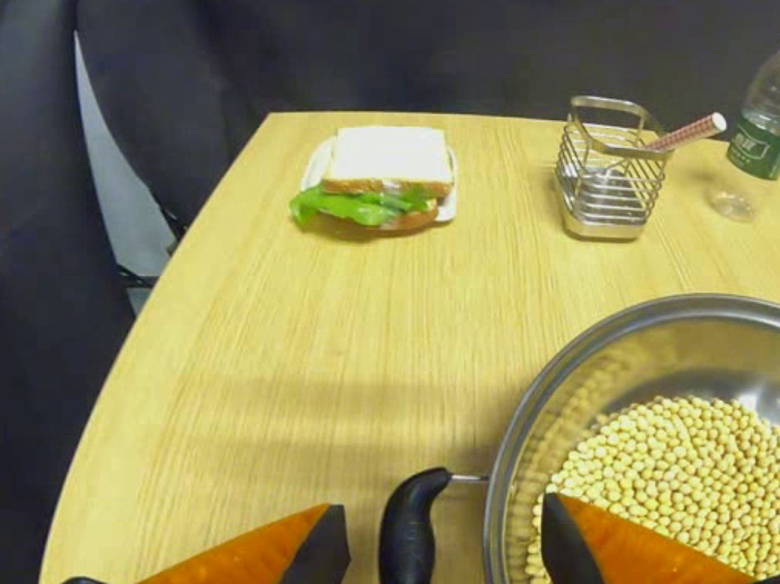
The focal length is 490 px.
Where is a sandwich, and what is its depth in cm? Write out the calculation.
Location: (387, 173)
Edges: (321, 178), (453, 178)
Apparent span = 453 - 321 = 132 px
Actual span ≈ 10.5 cm
Distance = focal length · actual span / apparent span = 490 · 10.5 / 132 = 39.0 cm
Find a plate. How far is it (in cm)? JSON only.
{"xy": [449, 199], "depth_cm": 41.5}
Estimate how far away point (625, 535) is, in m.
0.111
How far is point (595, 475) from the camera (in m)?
0.230
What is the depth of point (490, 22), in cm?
54.4
